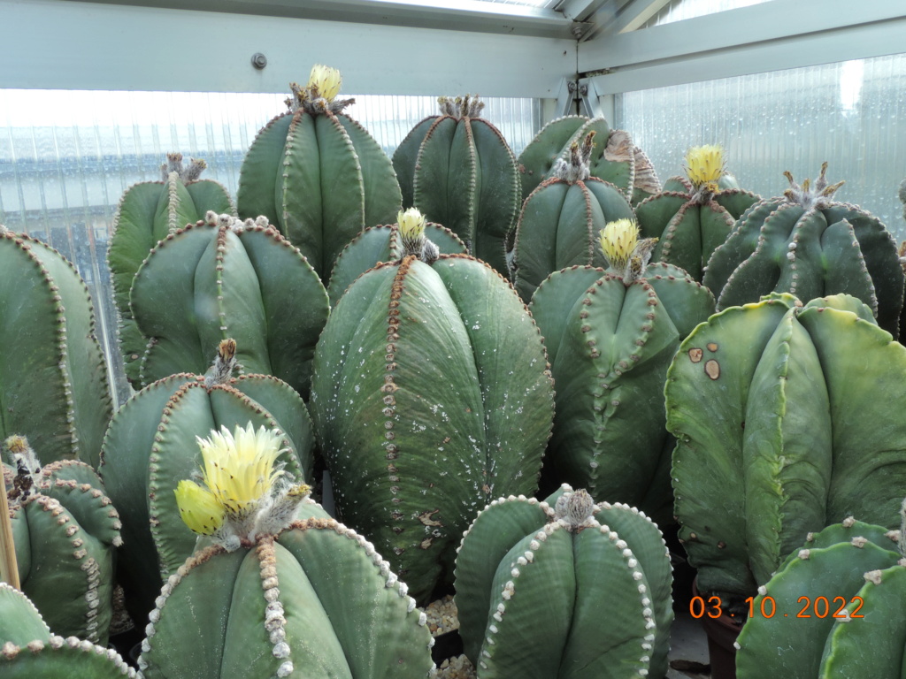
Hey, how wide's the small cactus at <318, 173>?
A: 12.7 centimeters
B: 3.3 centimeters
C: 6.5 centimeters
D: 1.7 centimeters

A

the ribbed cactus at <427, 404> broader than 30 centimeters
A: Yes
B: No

B

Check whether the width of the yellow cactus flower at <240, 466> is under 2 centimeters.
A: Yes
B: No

B

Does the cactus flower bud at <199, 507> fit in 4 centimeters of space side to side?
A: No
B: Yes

B

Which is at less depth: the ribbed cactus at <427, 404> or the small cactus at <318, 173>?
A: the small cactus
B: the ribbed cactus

B

